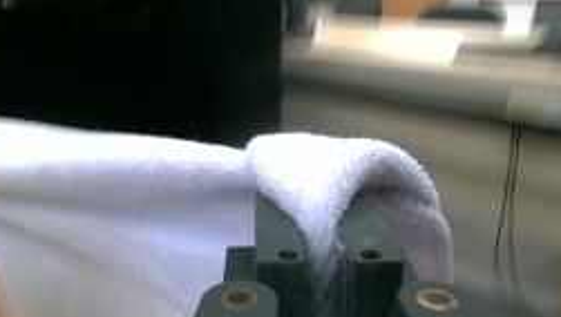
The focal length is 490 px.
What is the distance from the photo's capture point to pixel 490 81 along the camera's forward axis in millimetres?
1346

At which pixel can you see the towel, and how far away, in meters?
(128, 226), 0.169 meters

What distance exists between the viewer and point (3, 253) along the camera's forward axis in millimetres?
212

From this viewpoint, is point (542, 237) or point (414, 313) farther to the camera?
point (542, 237)

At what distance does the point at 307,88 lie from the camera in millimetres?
1745

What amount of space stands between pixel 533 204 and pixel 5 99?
4.649 feet

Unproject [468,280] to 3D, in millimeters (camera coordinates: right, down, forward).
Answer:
(617, 403, 1593)

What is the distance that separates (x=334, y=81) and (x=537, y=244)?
79.9cm

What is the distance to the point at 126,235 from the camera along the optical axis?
0.560ft

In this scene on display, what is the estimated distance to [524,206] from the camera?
56.57 inches

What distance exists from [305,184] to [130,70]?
1.284 m

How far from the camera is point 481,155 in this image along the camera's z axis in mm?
1454

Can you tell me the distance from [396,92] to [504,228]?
0.535 m

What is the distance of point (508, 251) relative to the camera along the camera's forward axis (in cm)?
152.2

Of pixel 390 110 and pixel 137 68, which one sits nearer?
pixel 137 68

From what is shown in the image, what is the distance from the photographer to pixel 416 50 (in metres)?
1.463

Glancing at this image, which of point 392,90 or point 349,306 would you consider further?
point 392,90

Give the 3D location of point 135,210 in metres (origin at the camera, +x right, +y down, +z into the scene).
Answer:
(-0.050, 0.018, 0.164)
